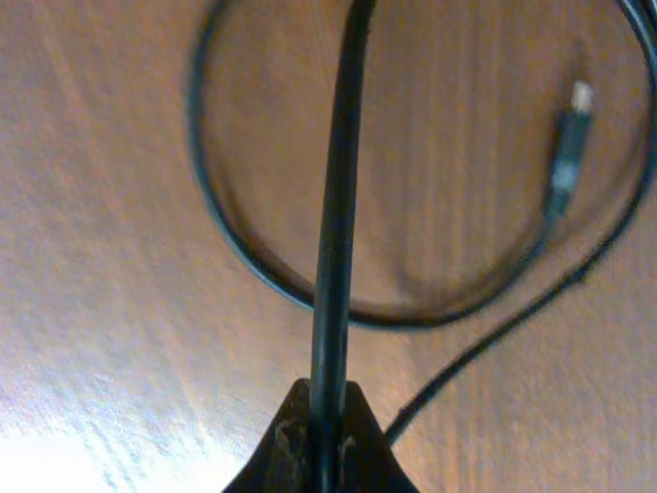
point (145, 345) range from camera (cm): 18.7
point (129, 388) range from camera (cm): 19.1
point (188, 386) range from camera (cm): 19.5
